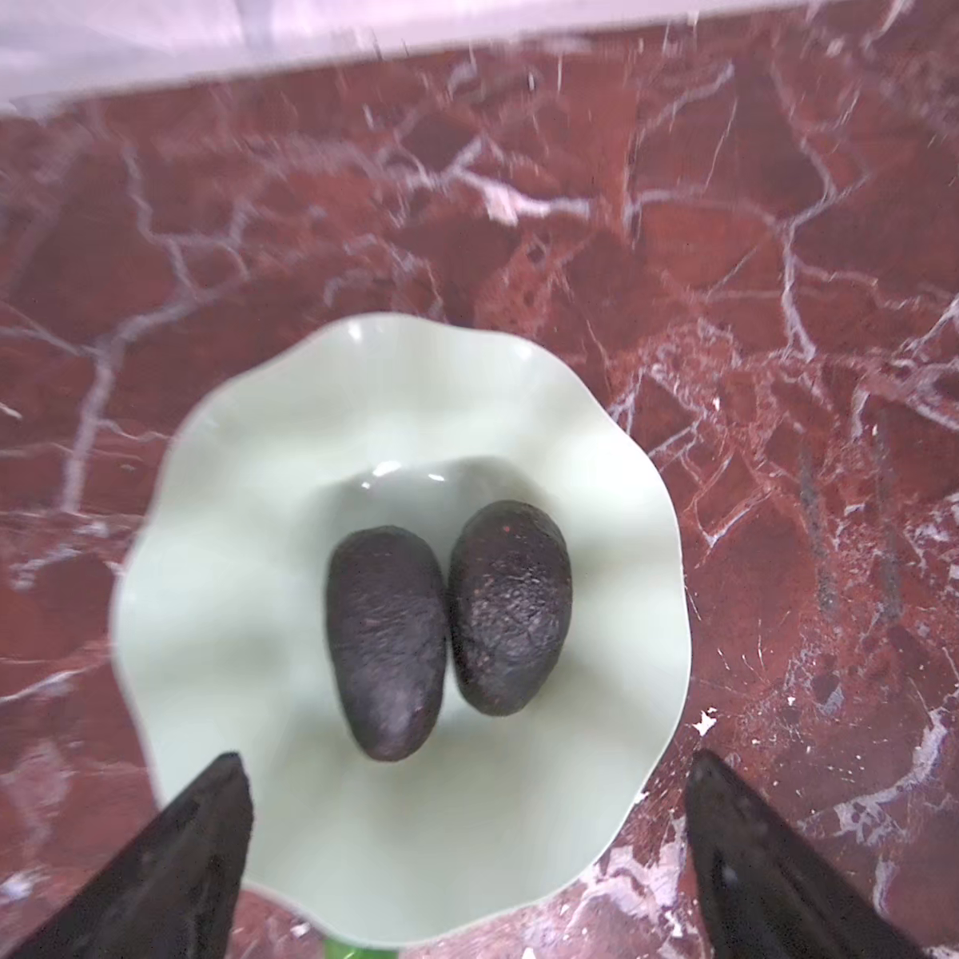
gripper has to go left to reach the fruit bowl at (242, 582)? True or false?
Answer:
true
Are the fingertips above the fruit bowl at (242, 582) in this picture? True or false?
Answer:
false
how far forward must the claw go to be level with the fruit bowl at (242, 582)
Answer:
around 5.3 inches
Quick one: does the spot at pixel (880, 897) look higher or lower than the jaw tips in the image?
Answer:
lower
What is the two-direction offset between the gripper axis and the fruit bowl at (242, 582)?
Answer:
left by 3.8 inches / down by 2.3 inches
